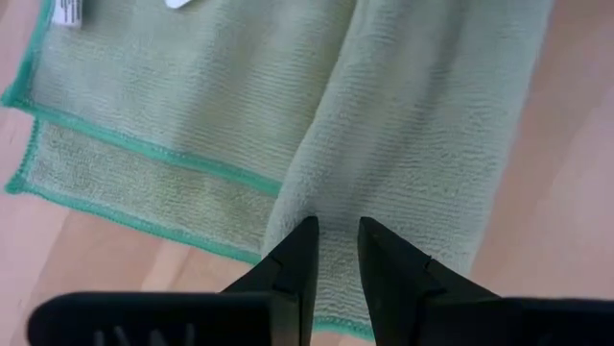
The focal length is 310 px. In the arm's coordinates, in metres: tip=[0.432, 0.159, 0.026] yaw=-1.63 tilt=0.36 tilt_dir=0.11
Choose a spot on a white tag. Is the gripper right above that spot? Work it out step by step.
White tag: pixel (69, 15)
Spot straight below the gripper: (338, 226)
Offset right in the image ≈ -0.117 m
Offset up in the image ≈ 0.090 m
Image right, in the arm's axes = (cos(yaw), sin(yaw)) = (cos(-1.63), sin(-1.63)) = (-0.059, -0.998)
Image up, in the arm's axes = (-sin(yaw), cos(yaw)) = (0.998, -0.059)
Move = offset right × image right + offset up × image up = -0.117 × (-0.059, -0.998) + 0.090 × (0.998, -0.059) = (0.097, 0.111) m
New position = tip + move = (0.432, 0.159) + (0.097, 0.111) = (0.529, 0.270) m
Distance to move = √(0.097² + 0.111²) = 0.147 m
Lined up (within 0.02 m)? 0.147 ≥ 0.02, so no
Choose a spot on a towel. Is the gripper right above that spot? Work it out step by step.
Towel: pixel (242, 115)
Spot straight below the gripper: (338, 226)
Offset right in the image ≈ -0.040 m
Offset up in the image ≈ 0.045 m
Image right, in the arm's axes = (cos(yaw), sin(yaw)) = (cos(-1.63), sin(-1.63)) = (-0.059, -0.998)
Image up, in the arm's axes = (-sin(yaw), cos(yaw)) = (0.998, -0.059)
Move = offset right × image right + offset up × image up = -0.040 × (-0.059, -0.998) + 0.045 × (0.998, -0.059) = (0.047, 0.037) m
New position = tip + move = (0.432, 0.159) + (0.047, 0.037) = (0.479, 0.196) m
Distance to move = √(0.047² + 0.037²) = 0.060 m
Lined up (within 0.02 m)? 0.060 ≥ 0.02, so no
